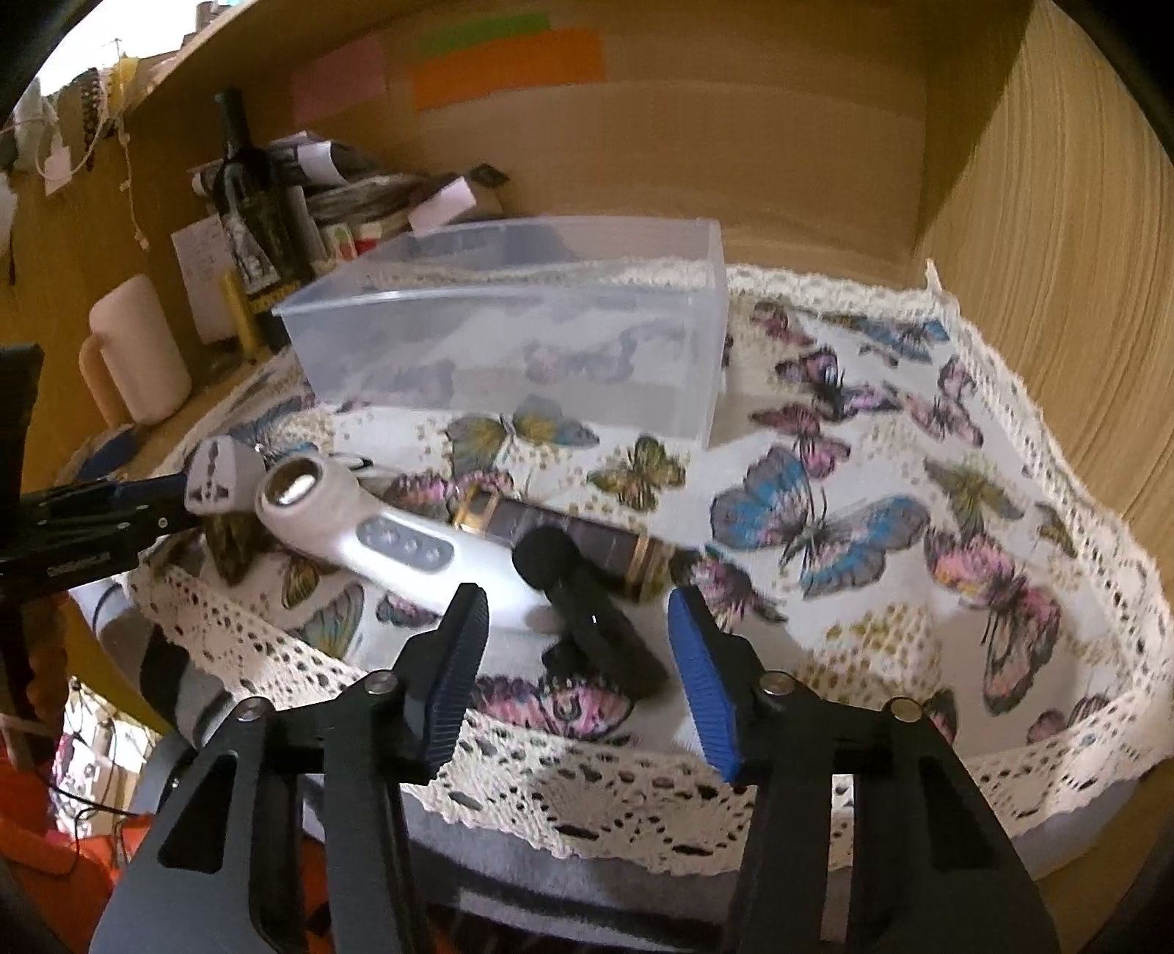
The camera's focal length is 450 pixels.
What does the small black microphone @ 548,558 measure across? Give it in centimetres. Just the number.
1.5
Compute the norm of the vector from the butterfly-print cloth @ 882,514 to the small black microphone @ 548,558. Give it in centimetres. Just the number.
13.4
